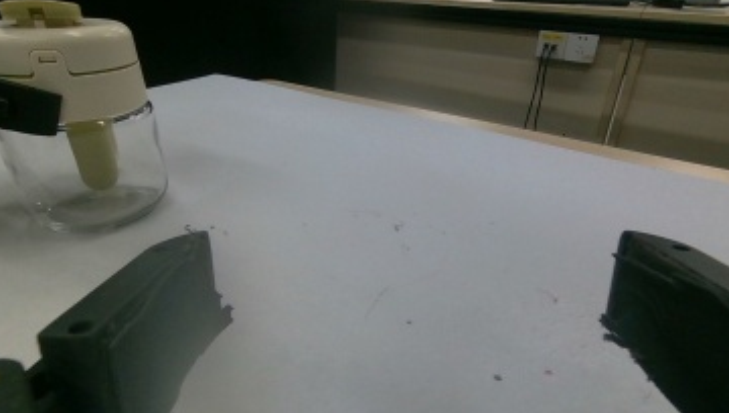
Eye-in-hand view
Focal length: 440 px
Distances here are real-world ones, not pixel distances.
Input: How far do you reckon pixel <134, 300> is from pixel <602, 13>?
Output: 1.51 metres
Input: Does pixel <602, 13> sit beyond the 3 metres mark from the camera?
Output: No
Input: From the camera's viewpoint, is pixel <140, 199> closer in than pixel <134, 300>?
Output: No
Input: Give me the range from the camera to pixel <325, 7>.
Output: 1.37 metres
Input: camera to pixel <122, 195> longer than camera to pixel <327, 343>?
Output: Yes
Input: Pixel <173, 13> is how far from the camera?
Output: 0.98 metres
